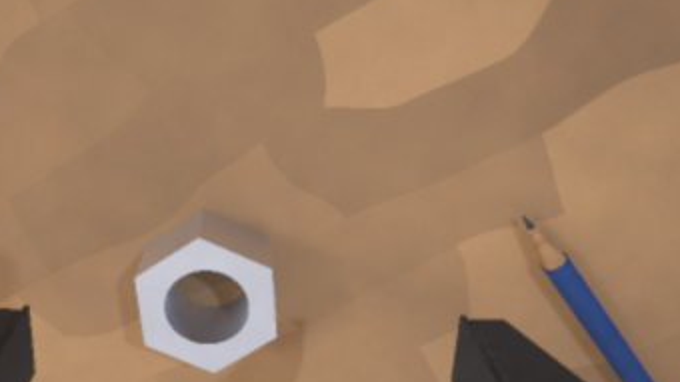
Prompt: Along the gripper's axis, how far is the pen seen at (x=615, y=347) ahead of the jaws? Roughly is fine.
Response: Roughly 6 cm ahead of the tips.

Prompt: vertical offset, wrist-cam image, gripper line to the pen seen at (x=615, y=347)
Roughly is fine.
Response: Looks like 4 cm down.

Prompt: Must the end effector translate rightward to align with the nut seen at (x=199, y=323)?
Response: no

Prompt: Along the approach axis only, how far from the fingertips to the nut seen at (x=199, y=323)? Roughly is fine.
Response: 6 cm or so.

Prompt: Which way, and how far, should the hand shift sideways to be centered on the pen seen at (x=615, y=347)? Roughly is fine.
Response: Probably 11 cm to the right.

